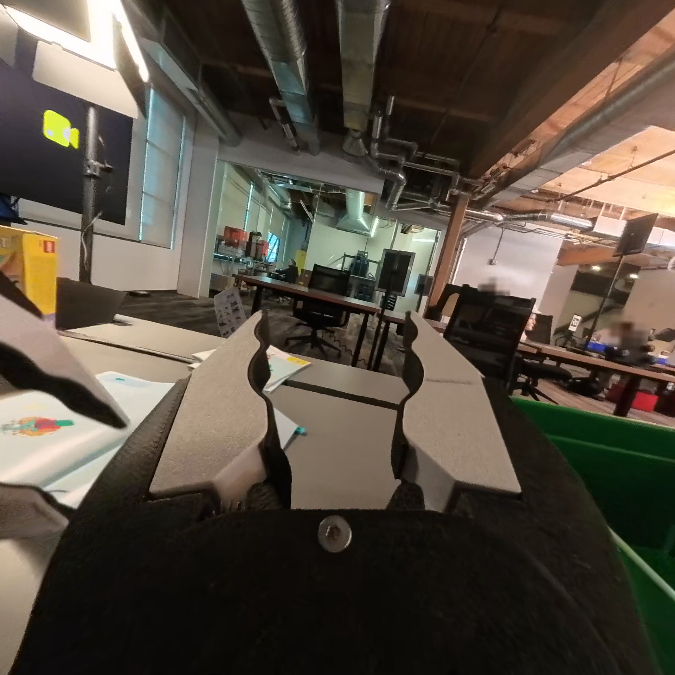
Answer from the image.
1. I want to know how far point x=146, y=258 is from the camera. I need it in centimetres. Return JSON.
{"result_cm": 429.2}
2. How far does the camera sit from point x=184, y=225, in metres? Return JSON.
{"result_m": 4.940}
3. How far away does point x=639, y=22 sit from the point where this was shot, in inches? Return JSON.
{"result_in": 72.4}
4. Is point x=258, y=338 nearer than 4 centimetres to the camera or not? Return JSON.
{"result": false}
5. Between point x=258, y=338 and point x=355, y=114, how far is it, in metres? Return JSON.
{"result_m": 4.316}
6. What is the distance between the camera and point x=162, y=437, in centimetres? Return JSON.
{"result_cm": 7.2}
